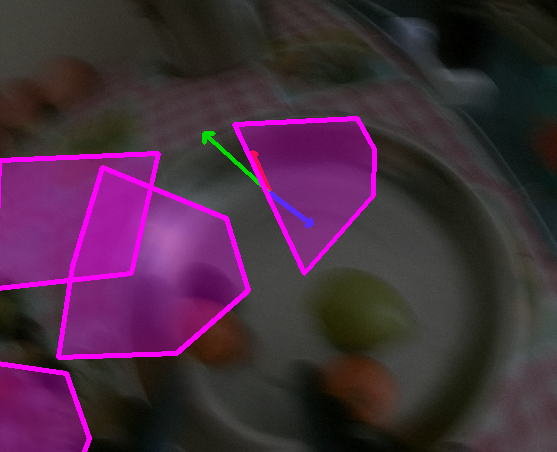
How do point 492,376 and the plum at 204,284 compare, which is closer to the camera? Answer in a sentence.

Of point 492,376 and the plum at 204,284, the shallower in depth is point 492,376.

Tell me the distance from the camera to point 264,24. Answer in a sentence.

By my estimate, point 264,24 is 30 cm from the camera.

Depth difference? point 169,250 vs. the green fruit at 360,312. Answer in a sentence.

The distance from the camera to point 169,250 minus the distance to the green fruit at 360,312 comes out to 6 cm.

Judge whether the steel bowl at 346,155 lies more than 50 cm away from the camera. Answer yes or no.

No

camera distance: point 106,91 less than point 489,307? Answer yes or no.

No

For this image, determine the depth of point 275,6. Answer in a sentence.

Seen from the camera, point 275,6 lies at a depth of 39 cm.

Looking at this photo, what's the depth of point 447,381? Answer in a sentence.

Along the camera's viewing axis, point 447,381 is 15 cm out.

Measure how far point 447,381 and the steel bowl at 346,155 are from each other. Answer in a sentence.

The real-world distance between point 447,381 and the steel bowl at 346,155 is approximately 15 cm.

